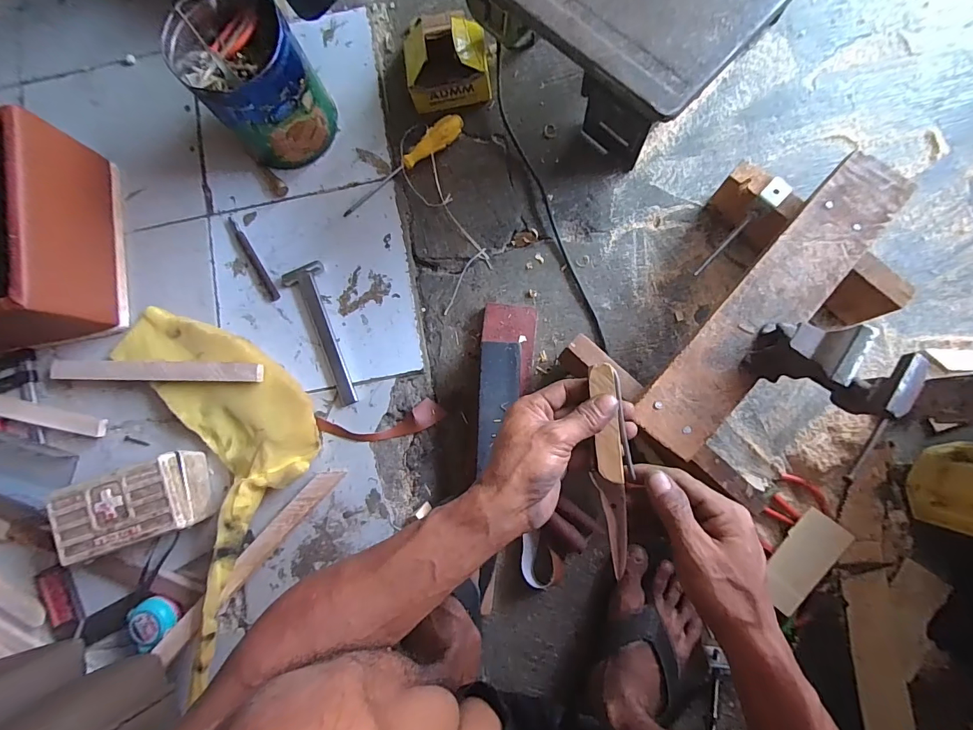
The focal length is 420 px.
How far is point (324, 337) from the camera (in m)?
0.589
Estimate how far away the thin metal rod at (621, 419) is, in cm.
35.2
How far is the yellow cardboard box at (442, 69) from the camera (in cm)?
61.2
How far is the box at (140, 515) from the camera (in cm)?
55.1
